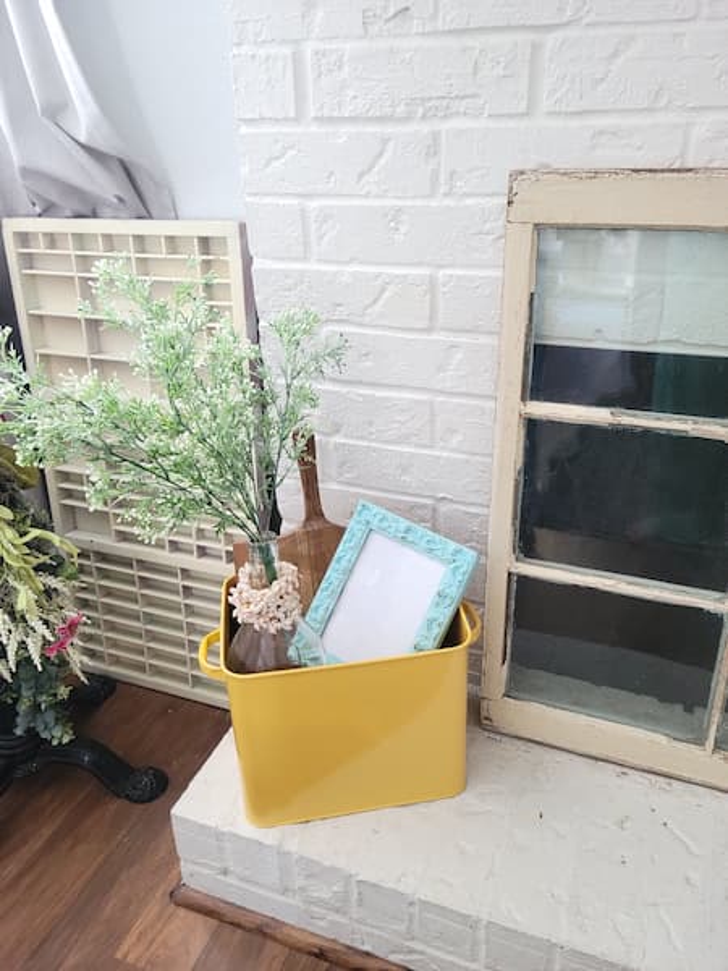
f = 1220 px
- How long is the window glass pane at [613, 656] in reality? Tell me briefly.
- It comes to about 0.22 metres.
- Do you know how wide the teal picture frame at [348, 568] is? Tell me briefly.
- 0.17 metres or so.
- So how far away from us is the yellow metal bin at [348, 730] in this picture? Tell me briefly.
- The camera is 1.28 metres from the yellow metal bin at [348, 730].
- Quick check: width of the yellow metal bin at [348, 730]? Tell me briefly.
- I'd put it at 0.28 metres.
